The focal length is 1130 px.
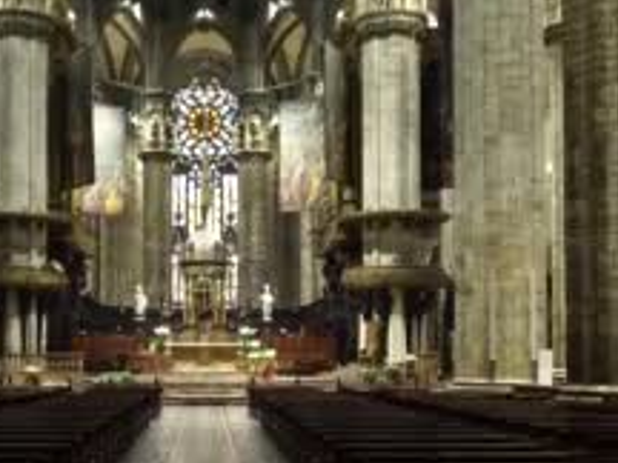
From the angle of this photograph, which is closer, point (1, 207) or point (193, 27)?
point (1, 207)

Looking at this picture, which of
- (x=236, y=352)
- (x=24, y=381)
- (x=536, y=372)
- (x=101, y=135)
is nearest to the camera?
(x=536, y=372)

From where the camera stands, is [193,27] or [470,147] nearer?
[470,147]

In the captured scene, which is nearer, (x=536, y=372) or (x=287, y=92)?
(x=536, y=372)

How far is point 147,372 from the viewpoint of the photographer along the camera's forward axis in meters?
37.9

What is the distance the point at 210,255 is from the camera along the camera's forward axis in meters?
43.7

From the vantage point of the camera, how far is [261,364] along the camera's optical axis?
121ft

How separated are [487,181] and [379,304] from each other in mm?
8660

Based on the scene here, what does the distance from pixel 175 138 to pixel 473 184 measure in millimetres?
34956

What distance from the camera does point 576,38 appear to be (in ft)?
57.1

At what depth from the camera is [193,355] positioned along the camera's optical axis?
37898 mm

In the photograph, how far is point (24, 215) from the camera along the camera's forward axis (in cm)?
3204

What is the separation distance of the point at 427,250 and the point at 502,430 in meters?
22.9

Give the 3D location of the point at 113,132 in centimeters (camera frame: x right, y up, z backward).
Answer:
(-984, 493, -5659)

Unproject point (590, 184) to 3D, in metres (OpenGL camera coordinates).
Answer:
(4.00, 0.65, -16.75)

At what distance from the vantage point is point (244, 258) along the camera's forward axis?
58.9 m

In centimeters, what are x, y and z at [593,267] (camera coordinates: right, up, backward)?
(403, -53, -1657)

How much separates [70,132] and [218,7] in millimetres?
22766

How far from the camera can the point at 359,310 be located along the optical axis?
1497 inches

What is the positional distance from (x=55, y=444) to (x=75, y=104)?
34.2m

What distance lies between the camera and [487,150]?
25578 mm

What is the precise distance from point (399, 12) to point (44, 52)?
10.4m

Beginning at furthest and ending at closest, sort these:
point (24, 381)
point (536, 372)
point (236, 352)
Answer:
point (236, 352), point (24, 381), point (536, 372)
